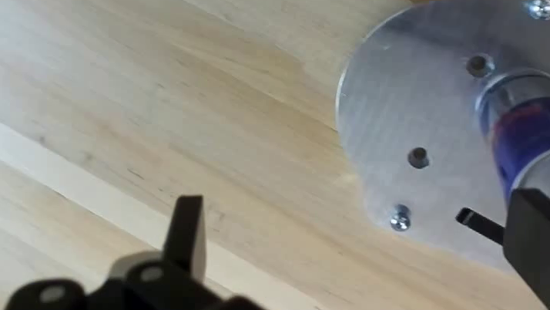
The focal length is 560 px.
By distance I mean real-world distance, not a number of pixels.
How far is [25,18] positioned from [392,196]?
310mm

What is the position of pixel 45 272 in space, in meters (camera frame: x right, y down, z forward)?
(-0.214, 0.110, 0.516)

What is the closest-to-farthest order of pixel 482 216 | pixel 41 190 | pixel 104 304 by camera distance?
pixel 104 304 → pixel 482 216 → pixel 41 190

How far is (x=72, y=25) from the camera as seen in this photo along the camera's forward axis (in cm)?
42.5

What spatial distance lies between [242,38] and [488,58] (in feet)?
0.534

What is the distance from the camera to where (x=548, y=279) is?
141mm

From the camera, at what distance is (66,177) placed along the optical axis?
0.475m

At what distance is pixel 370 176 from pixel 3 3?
31.2 centimetres

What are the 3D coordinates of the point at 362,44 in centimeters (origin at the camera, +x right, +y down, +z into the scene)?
(5.6, -7.1, 36.2)

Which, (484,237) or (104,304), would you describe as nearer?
(104,304)

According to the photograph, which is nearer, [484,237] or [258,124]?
[484,237]

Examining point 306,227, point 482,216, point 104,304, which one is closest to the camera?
point 104,304

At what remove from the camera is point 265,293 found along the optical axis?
0.467 meters

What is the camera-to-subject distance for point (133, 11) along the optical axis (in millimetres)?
409

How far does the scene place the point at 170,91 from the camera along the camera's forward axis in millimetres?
424

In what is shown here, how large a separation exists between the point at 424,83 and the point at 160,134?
0.203 metres

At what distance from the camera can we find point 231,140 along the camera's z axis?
0.427 m

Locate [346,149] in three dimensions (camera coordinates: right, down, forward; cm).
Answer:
(4.8, -0.3, 38.8)

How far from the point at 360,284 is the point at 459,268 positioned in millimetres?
74

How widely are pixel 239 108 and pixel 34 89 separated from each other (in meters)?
0.176

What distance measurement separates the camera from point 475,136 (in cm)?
36.6

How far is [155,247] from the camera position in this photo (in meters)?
0.477

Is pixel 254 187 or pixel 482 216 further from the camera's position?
pixel 254 187
